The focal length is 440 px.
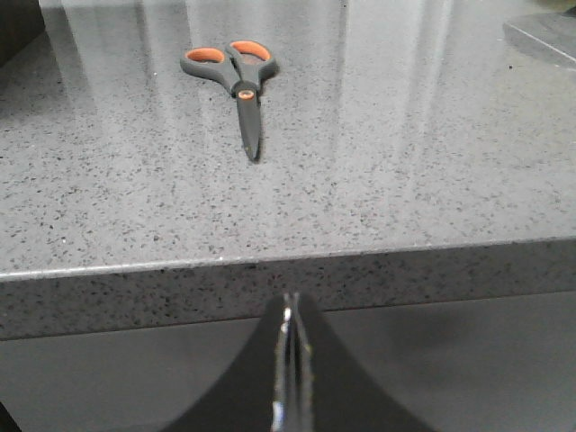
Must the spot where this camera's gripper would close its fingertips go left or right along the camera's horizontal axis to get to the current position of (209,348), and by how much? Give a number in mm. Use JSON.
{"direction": "left", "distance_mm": 42}

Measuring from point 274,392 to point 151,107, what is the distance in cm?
28.4

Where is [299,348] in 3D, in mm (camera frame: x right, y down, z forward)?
(2, 29, 92)

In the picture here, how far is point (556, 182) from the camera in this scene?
24.5 centimetres

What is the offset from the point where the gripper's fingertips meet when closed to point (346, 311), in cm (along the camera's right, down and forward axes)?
(2.7, 2.1, 10.3)

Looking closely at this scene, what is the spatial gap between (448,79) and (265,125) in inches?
6.67

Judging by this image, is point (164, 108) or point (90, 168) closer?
point (90, 168)

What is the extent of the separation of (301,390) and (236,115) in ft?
0.809

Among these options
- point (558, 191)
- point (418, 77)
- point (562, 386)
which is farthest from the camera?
point (418, 77)

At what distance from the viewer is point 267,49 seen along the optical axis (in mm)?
426

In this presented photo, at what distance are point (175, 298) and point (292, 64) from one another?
0.851ft

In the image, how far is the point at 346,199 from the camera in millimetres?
231

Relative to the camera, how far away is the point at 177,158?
0.262 meters

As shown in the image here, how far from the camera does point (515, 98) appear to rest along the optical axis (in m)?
0.334

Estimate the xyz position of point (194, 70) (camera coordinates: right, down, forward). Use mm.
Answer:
(-79, -112, 363)

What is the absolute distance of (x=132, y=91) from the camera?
1.120ft

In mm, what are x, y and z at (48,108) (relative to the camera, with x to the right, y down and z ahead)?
(-172, -70, 315)

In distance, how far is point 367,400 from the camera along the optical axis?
6.9 cm

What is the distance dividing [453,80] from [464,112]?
0.202 ft

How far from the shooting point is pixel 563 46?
0.437 metres

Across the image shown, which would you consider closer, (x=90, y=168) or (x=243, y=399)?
(x=243, y=399)

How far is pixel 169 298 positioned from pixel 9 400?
111mm

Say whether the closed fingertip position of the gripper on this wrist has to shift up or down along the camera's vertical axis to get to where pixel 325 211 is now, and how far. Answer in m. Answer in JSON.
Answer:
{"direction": "up", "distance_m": 0.030}

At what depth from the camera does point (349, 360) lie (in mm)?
83

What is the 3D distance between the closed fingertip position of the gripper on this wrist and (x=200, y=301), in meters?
0.099

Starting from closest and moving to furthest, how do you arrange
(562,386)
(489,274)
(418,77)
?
(489,274) → (562,386) → (418,77)

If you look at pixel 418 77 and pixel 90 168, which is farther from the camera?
pixel 418 77
